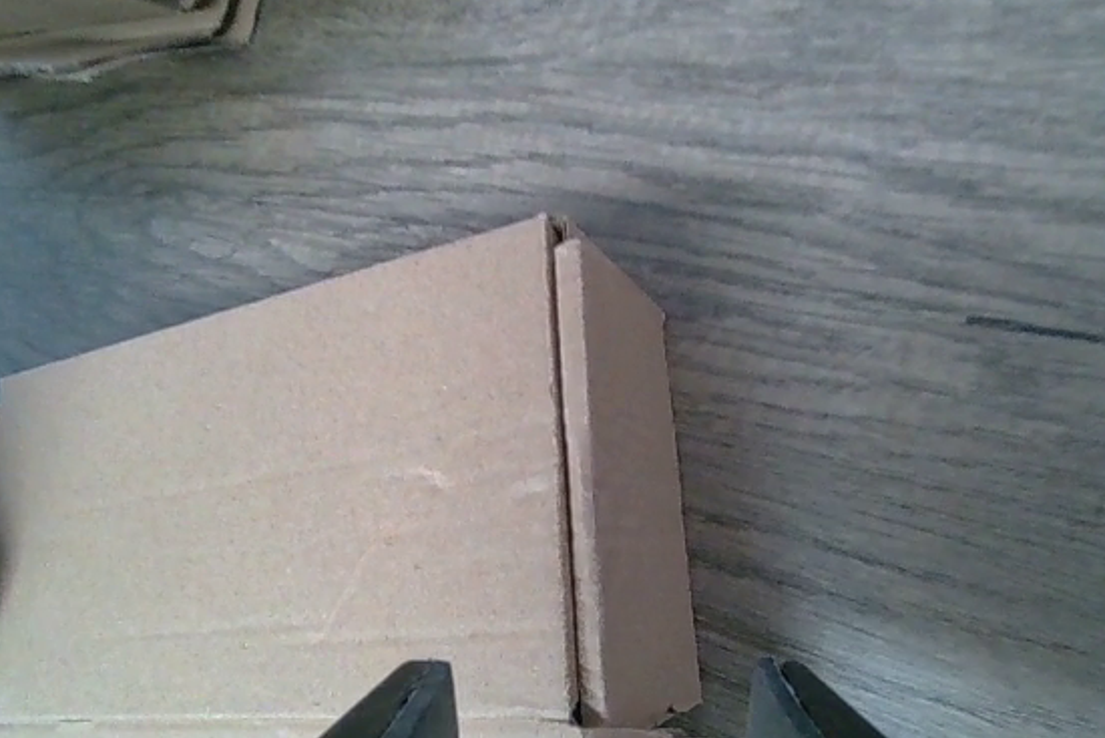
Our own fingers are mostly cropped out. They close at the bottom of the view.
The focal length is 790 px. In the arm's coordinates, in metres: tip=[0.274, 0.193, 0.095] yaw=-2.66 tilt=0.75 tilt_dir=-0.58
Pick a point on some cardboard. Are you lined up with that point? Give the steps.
Cardboard: pixel (278, 499)
Spot straight below the gripper: (759, 652)
Offset right in the picture ≈ -0.085 m
Offset up in the picture ≈ 0.031 m
Picture right, in the arm's axes = (cos(yaw), sin(yaw)) = (cos(-2.66), sin(-2.66)) = (-0.886, -0.463)
Picture up, in the arm's axes = (-sin(yaw), cos(yaw)) = (0.463, -0.886)
Move = offset right * picture right + offset up * picture up = -0.085 * (-0.886, -0.463) + 0.031 * (0.463, -0.886) = (0.090, 0.012) m
New position = tip + move = (0.274, 0.193) + (0.090, 0.012) = (0.364, 0.205) m
Distance to move = sqrt(0.090^2 + 0.012^2) = 0.091 m
Lined up (within 0.02 m)? 0.091 >= 0.02, so no
